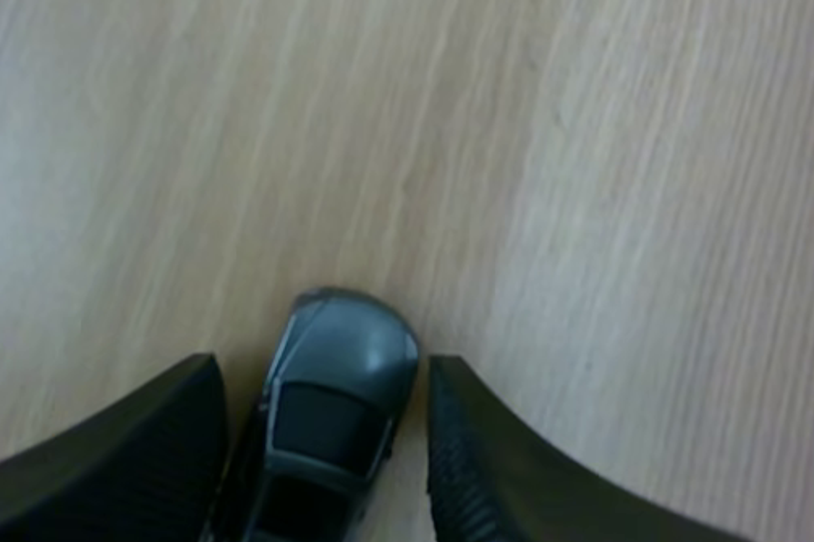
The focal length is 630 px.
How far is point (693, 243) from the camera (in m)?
0.138
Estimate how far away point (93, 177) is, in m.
0.121
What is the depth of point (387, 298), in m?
0.128
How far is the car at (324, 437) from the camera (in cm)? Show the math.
True size ≈ 2.5 cm
Edge pixels: (255, 411), (385, 461)
Apparent size = √((385 − 255)² + (461 − 411)²) = 139 px
Distance from the camera = focal length × true size / apparent size = 630 × 2.5 / 139 = 11.3 cm
